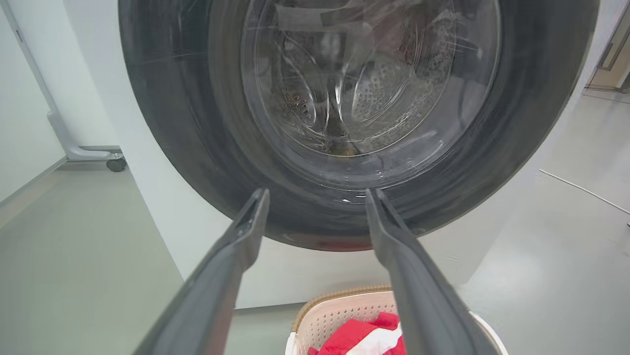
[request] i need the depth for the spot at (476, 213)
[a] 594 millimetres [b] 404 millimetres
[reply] b
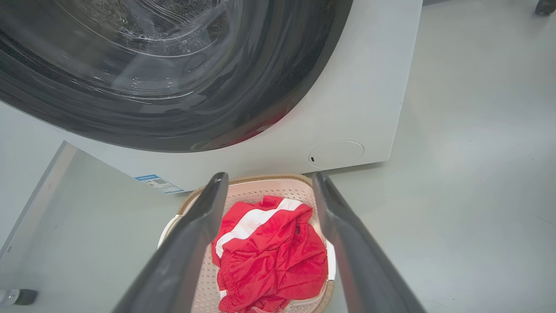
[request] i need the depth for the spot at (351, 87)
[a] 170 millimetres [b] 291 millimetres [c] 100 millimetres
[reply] b
